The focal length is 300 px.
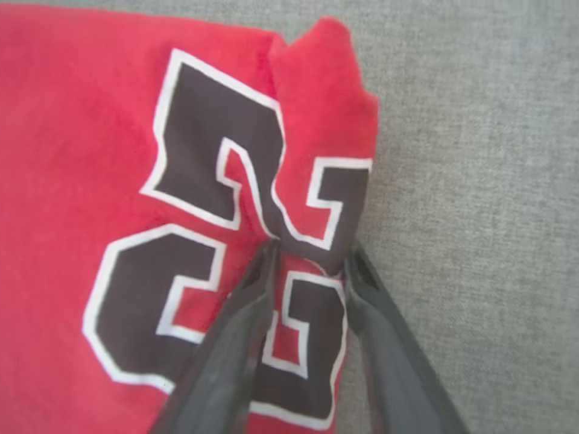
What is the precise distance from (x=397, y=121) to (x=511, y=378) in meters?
0.091

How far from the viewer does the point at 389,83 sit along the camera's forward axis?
10.0 centimetres

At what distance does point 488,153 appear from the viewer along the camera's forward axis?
0.089 metres

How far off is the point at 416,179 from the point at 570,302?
60 mm

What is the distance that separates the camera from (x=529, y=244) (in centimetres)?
8.3

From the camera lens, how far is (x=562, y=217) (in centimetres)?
8.1

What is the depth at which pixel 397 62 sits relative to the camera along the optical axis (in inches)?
3.93

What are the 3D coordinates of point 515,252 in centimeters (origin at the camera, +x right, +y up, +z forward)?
(7.0, -1.1, 8.4)

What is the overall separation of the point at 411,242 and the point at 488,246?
0.077 feet

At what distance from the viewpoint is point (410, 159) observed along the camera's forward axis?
0.096 meters

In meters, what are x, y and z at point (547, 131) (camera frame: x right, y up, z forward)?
(0.079, 0.027, 0.084)

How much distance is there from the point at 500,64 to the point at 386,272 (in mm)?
75

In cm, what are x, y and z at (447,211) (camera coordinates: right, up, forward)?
(5.1, 0.2, 9.1)

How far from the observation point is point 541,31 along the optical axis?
0.087 m

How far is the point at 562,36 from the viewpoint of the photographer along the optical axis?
0.278 feet

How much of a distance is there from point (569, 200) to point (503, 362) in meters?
0.054

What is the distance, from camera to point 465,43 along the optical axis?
0.093 metres

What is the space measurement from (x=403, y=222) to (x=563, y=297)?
0.054 metres
